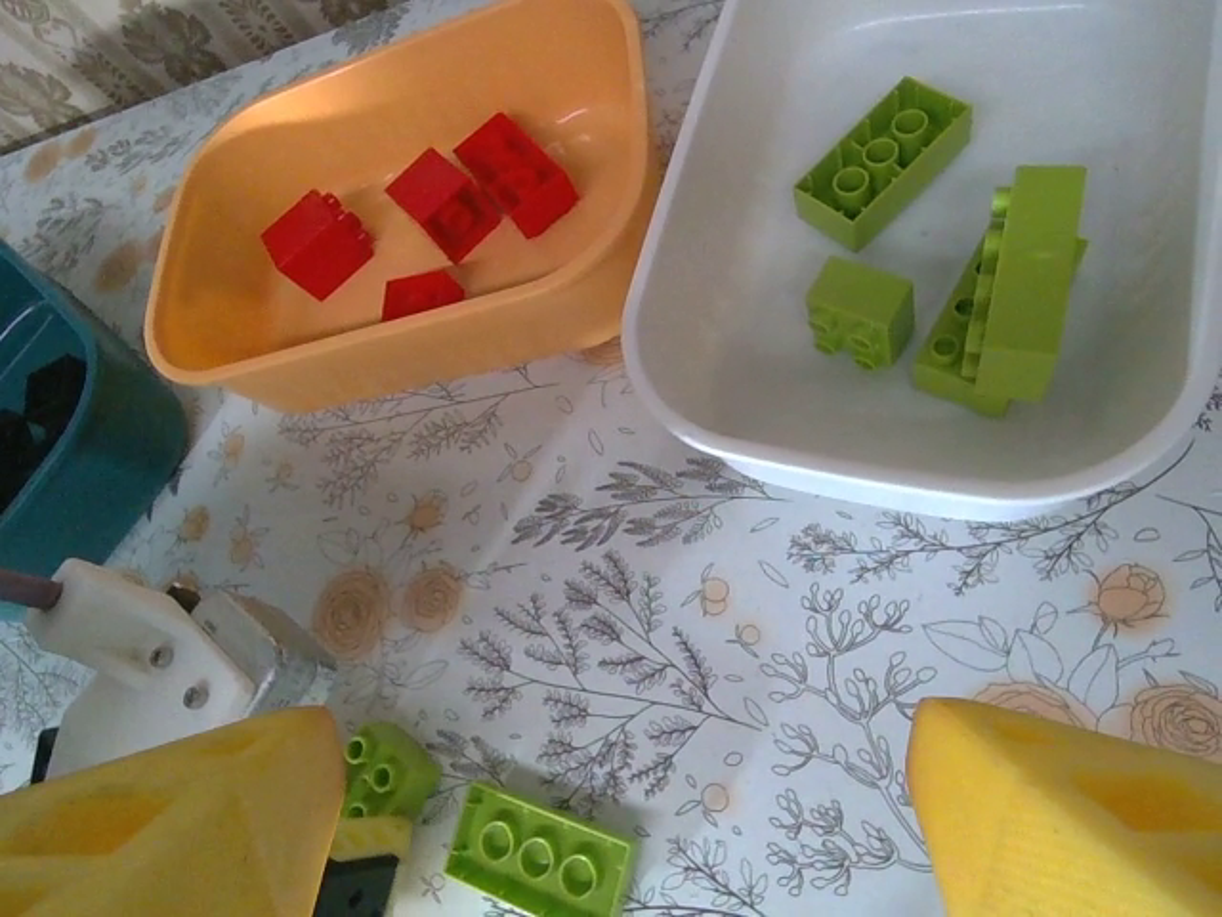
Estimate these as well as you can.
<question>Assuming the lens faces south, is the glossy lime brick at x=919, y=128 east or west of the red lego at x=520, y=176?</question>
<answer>west</answer>
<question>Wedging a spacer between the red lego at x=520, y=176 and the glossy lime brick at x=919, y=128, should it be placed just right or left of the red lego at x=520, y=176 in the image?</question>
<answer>right</answer>
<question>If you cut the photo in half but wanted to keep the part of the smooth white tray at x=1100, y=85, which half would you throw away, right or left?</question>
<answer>left</answer>
